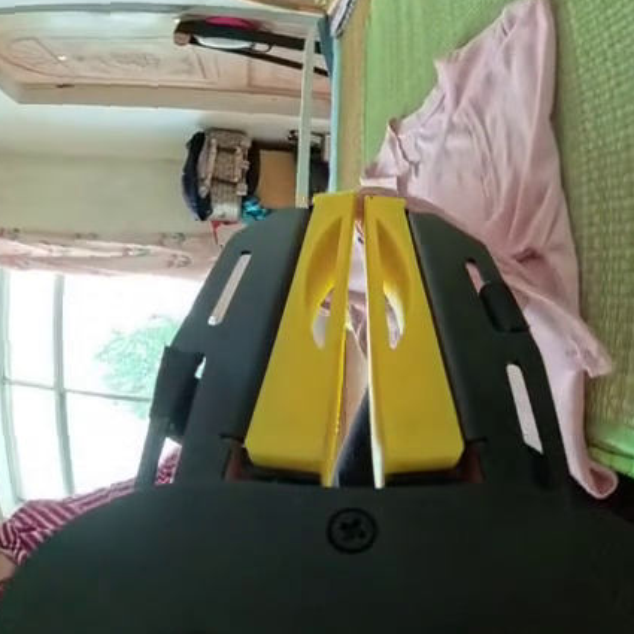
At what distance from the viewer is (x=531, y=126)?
283 millimetres

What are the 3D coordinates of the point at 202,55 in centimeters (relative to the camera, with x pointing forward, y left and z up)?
(160.1, 55.3, 114.2)

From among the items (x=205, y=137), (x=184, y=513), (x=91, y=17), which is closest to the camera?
(x=184, y=513)

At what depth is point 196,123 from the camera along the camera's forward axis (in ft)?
7.784

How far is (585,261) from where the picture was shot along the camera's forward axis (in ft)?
0.829

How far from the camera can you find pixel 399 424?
0.229 ft

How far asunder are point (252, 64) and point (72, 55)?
90.6 centimetres

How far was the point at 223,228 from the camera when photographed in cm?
323.7

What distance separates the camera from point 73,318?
3.413 m

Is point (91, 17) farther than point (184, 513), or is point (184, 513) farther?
point (91, 17)

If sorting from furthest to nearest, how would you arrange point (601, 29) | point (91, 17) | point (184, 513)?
point (91, 17)
point (601, 29)
point (184, 513)

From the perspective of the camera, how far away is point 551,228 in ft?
0.894

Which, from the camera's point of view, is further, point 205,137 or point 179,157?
point 179,157

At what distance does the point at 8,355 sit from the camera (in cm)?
337.8

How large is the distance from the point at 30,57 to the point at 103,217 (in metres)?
1.642

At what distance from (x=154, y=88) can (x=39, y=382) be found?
2892 mm

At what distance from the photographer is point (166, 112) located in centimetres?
217.8

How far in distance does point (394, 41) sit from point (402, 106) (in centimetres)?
15.3

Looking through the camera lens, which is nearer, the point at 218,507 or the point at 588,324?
the point at 218,507

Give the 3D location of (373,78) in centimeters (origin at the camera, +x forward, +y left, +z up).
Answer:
(78.3, -11.7, 50.3)

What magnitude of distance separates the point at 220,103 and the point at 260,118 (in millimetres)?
257

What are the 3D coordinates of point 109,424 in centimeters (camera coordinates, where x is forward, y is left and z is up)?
(361.5, 187.6, -104.8)

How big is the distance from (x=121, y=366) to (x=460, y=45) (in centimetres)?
374.1
